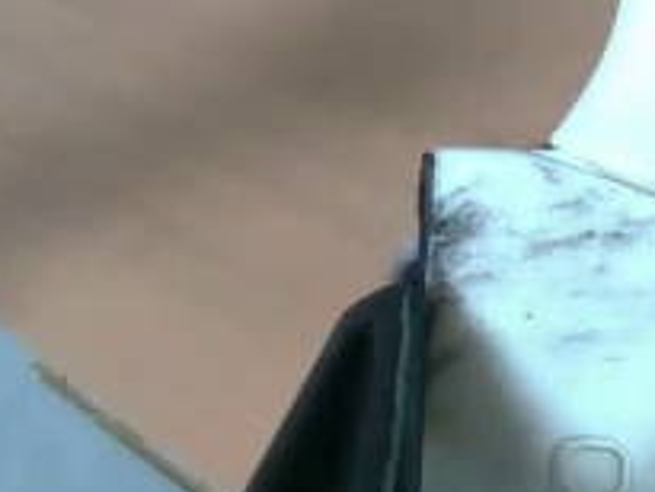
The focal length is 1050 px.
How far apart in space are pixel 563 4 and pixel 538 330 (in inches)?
22.39

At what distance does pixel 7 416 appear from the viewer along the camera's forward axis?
129.7cm

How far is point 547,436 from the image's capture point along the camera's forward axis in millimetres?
118

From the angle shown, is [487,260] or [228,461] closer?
[487,260]

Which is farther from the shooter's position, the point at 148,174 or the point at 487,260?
the point at 148,174

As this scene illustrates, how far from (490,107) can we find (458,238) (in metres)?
0.51

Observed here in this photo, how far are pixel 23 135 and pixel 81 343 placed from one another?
0.24m

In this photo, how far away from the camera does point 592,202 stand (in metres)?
0.12

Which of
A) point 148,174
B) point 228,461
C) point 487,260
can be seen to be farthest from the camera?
point 148,174

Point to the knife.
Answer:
(605,490)

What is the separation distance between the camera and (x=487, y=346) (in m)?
0.12

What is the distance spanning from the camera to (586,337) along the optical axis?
12.0 cm

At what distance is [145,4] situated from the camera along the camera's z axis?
876mm

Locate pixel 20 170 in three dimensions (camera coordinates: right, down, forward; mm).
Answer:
(-214, -51, 805)

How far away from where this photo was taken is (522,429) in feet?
0.39

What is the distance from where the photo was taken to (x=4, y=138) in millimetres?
841

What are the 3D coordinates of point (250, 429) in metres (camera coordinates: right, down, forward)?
(-0.038, 0.096, 0.544)

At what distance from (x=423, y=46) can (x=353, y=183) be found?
0.12 metres
